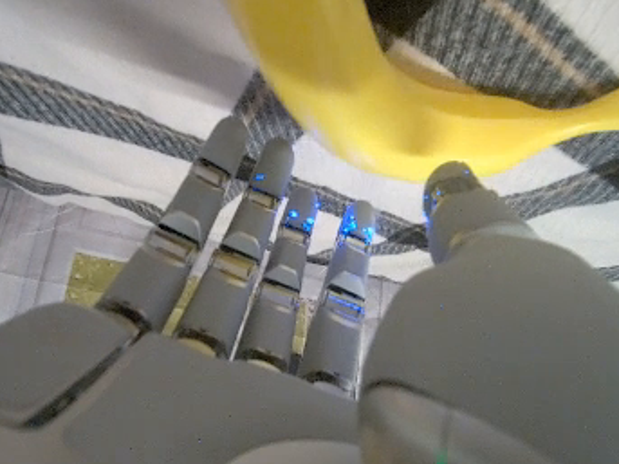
In the real scene, pixel (x=322, y=241) and pixel (x=105, y=230) are separated by 242 millimetres, point to point.
From where the picture was taken, pixel (x=322, y=241) is about 398 millimetres away.
Of the two, pixel (x=370, y=9) and pixel (x=610, y=268), the one nearest the camera is pixel (x=370, y=9).
Looking through the camera, pixel (x=235, y=62) is about 178 millimetres away.
The camera's distance to pixel (x=78, y=15) comes out to 165 millimetres.
Pixel (x=385, y=6) sits 144 millimetres from the camera.
